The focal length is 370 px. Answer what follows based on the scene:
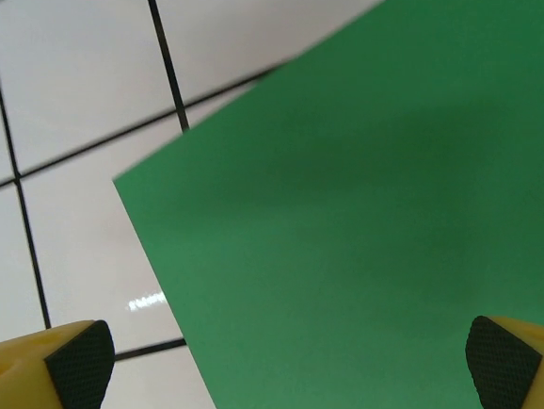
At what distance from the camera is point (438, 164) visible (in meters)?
0.136

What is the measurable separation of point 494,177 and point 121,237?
0.159 meters

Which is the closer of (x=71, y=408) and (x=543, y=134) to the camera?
(x=71, y=408)

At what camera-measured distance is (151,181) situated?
172 millimetres

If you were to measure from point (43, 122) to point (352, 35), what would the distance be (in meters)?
0.158

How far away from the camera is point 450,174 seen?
135 millimetres

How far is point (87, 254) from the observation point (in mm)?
182

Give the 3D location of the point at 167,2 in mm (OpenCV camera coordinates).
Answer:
(-49, -94, 173)

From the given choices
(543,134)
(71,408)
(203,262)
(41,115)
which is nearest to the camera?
(71,408)

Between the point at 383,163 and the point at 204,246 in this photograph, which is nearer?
the point at 383,163

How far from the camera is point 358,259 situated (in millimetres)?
144

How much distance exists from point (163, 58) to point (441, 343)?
16.8 cm

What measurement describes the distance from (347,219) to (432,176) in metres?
0.035

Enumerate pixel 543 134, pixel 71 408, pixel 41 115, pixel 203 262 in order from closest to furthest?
pixel 71 408, pixel 543 134, pixel 203 262, pixel 41 115

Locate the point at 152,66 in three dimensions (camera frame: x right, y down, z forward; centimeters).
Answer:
(-5.6, -6.5, 17.4)

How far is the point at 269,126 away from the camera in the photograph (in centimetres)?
15.6

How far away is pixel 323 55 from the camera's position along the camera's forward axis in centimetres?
15.0

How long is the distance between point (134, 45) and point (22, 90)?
0.070 metres

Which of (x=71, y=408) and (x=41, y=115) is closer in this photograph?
(x=71, y=408)

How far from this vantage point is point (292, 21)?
0.155 m

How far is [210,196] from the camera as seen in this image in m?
0.163

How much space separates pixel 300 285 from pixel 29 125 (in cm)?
16.2

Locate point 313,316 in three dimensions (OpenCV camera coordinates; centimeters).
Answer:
(1.7, 4.5, 14.8)
